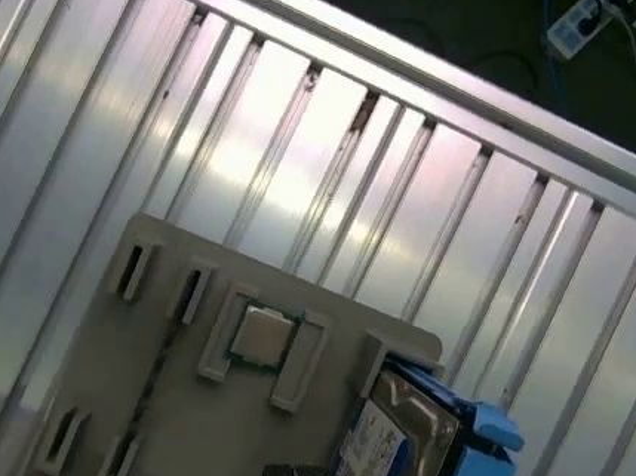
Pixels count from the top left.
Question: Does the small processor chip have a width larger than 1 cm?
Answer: Yes

